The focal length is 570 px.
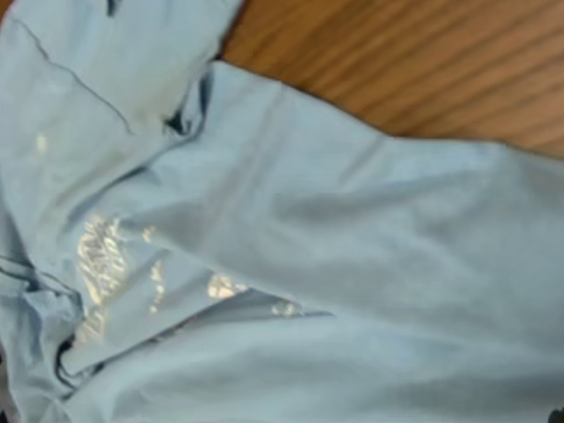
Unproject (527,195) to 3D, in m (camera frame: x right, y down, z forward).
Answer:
(0.087, -0.006, 0.202)

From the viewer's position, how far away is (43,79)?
42.5 cm

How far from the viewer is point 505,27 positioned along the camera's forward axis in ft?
0.70

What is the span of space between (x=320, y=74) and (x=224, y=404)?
181 mm

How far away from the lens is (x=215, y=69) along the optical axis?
12.09 inches

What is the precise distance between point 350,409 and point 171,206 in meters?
0.16

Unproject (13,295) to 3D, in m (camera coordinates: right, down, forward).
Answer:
(-0.224, 0.070, 0.470)

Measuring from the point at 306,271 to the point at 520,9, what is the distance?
0.14 m

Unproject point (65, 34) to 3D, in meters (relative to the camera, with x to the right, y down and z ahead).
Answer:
(-0.150, -0.123, 0.395)

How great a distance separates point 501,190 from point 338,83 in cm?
9.1

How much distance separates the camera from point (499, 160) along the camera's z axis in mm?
212

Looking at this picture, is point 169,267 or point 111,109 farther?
point 111,109

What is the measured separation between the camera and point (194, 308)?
1.061 feet

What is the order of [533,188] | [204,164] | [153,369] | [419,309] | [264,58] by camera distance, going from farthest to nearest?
[153,369], [204,164], [264,58], [419,309], [533,188]

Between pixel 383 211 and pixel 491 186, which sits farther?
pixel 383 211

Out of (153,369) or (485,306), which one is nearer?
(485,306)

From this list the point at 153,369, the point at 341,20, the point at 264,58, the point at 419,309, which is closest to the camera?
the point at 419,309

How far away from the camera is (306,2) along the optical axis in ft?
0.88

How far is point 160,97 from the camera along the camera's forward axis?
33.3 centimetres

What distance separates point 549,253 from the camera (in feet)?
0.64

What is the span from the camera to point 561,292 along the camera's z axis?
19.4 cm

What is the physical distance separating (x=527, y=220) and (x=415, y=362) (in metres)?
0.07

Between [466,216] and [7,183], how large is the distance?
16.32 inches
